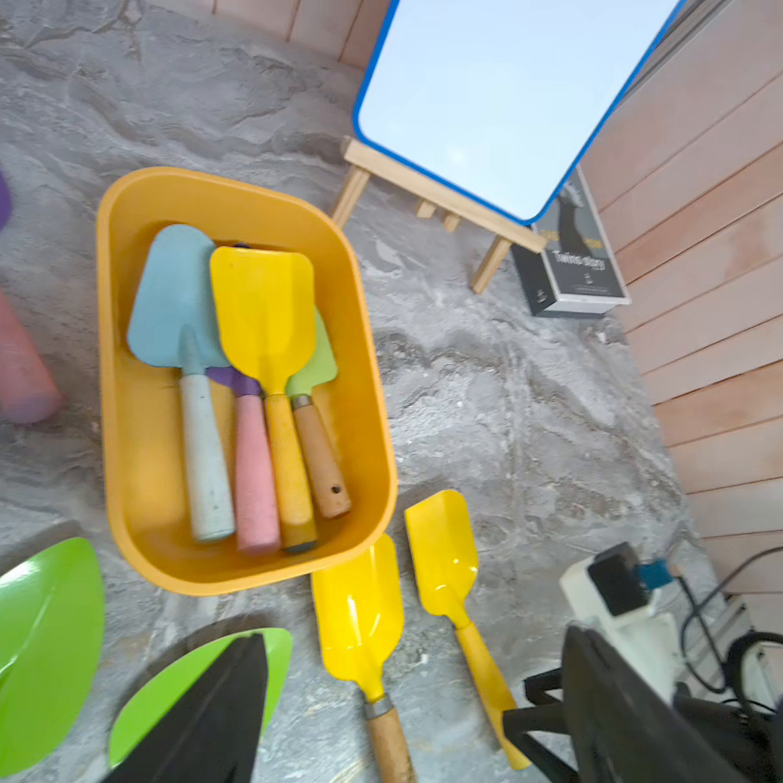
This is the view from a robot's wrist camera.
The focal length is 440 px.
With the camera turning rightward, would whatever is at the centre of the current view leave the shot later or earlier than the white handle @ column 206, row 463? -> later
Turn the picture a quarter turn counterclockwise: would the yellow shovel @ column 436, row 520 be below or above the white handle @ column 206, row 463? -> above
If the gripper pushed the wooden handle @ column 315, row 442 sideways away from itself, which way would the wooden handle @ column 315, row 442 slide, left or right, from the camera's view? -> left
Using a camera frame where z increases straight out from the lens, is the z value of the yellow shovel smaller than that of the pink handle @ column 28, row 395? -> no
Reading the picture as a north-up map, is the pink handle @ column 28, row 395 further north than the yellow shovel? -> yes
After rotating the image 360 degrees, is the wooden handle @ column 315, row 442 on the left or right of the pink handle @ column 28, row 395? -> right
